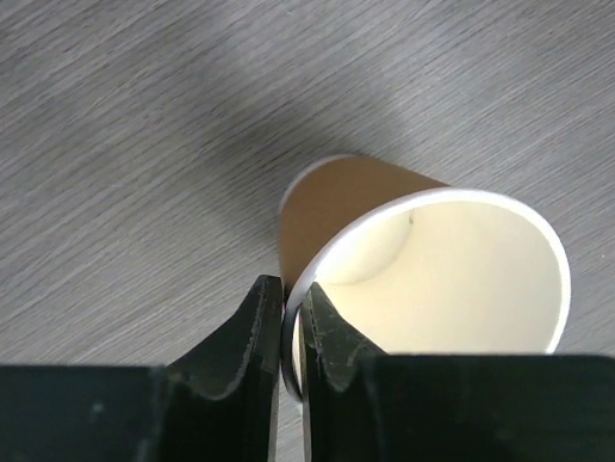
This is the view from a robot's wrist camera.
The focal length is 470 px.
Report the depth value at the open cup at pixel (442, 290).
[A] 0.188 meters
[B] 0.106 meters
[A]
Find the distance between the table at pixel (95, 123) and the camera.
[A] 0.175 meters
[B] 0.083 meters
[A]
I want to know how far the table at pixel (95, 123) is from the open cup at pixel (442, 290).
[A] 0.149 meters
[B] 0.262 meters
[A]
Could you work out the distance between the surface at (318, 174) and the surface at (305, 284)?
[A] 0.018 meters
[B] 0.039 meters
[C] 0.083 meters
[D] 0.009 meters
[C]
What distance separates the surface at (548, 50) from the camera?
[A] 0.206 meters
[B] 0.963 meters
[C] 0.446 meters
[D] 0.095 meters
[A]
